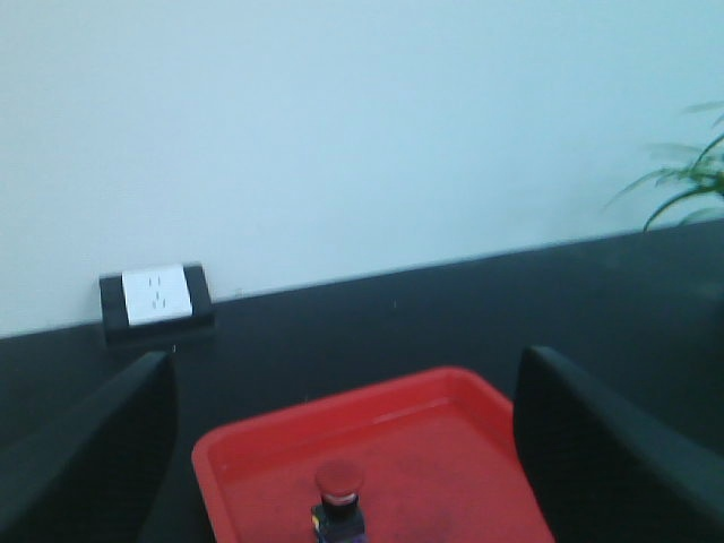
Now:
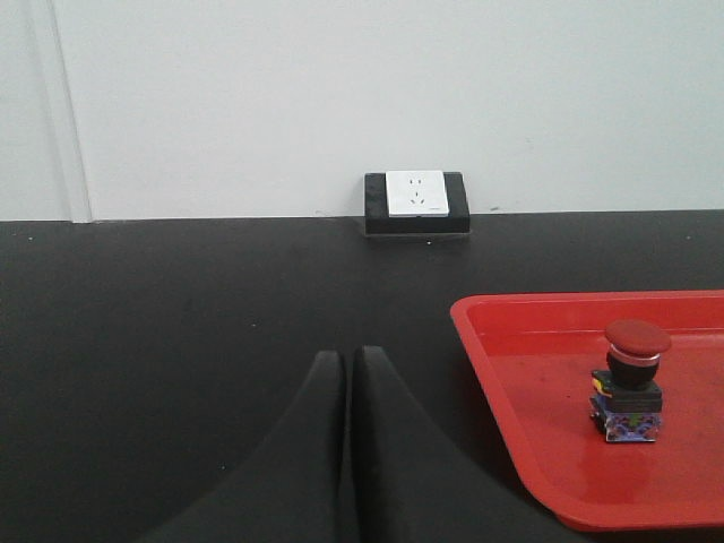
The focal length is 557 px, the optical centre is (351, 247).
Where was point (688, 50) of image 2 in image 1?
[380, 147]
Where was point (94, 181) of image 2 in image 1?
out of view
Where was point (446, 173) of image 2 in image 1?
[186, 268]
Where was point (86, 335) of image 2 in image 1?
out of view
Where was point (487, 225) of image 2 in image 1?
[231, 316]
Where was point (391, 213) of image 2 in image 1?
[132, 321]
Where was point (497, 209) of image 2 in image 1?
[240, 291]
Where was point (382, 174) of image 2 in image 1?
[119, 277]
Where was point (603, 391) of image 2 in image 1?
[320, 528]
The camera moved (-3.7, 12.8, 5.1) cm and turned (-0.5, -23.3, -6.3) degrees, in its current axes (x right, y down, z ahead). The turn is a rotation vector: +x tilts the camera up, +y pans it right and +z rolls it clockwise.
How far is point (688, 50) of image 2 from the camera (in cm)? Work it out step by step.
Same point in image 1: (380, 147)
Lens distortion: small
Corrected for the turn = (380, 147) rotated by (0.5, 23.3, 6.3) degrees = (639, 148)
Parallax in y = 148 - 50 = 98 px
Pixels from centre = 148 - 247 = -99 px
Depth = (focal length · move down - pixels from centre · move ahead) / parallax = (557 · 12.8 - (-99) · 5.1) / 98 = (7129.6 - (-504.9)) / 98 = 7634.5 / 98 = 77.9 cm
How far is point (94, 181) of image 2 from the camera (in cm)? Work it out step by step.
Same point in image 1: out of view, so can't triangulate
Depth ≈ 85.3 cm
